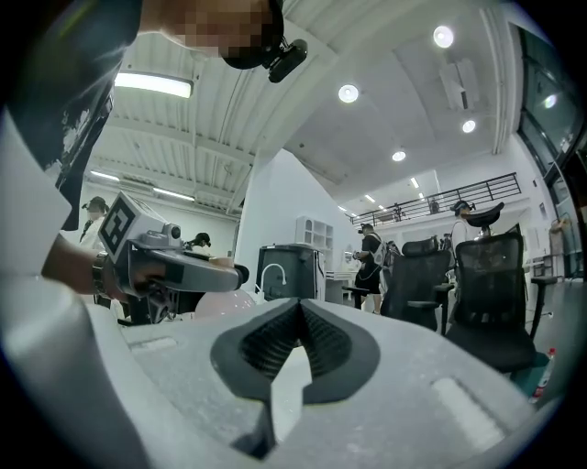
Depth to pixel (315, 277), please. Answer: 151.1 centimetres
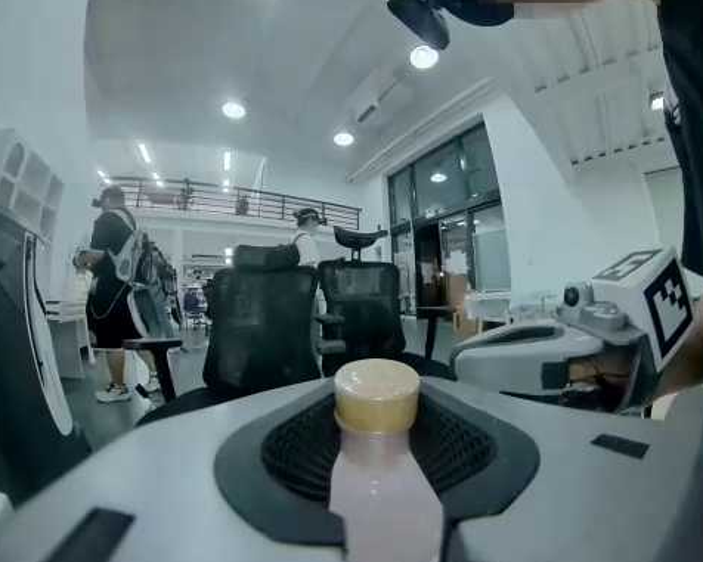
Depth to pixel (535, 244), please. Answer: 317.2 centimetres
